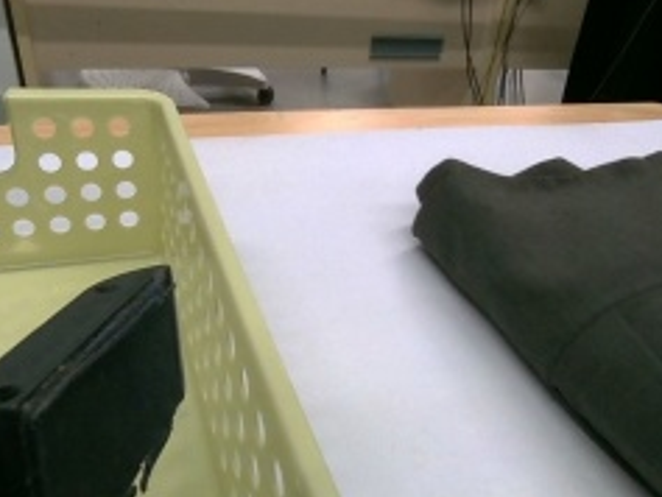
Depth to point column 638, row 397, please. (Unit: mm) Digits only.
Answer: 212
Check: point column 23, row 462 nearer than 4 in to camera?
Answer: Yes.
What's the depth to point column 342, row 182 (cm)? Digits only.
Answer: 40.6
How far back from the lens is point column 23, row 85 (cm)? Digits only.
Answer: 134.3
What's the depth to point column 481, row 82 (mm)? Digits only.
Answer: 1708
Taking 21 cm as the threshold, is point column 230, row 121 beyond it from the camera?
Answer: Yes.
